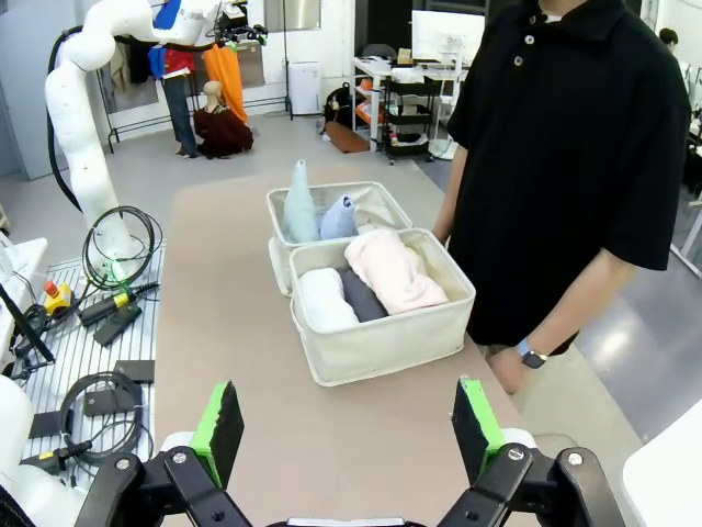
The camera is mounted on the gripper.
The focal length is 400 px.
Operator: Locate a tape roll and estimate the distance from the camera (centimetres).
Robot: I can't see the tape roll here.
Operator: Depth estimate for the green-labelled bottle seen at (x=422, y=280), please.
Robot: I don't see the green-labelled bottle anywhere in the frame.
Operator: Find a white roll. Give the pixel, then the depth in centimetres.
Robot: (x=326, y=299), 69 cm
